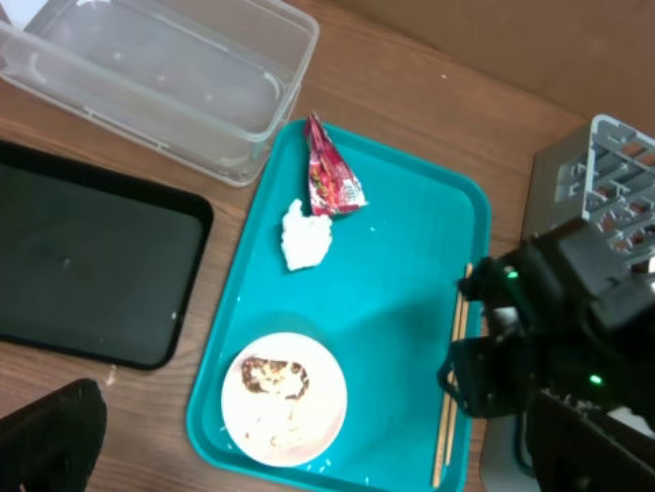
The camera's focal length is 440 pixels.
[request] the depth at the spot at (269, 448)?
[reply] 42.8 centimeters
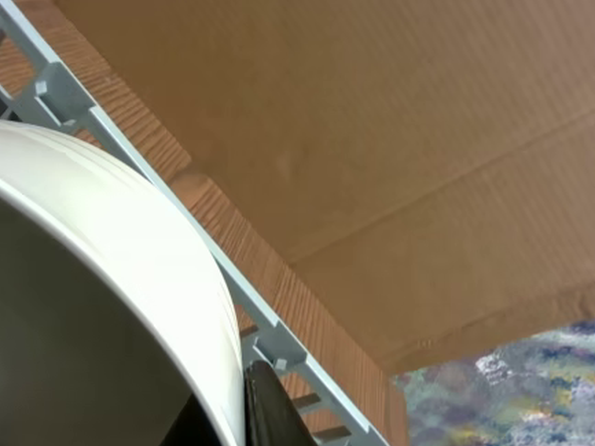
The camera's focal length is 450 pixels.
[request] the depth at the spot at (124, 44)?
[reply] 42.4 centimeters
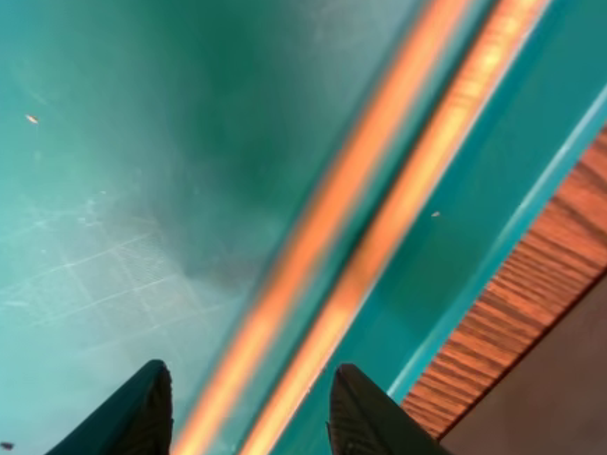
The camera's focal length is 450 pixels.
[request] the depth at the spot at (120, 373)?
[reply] 12.5 centimeters
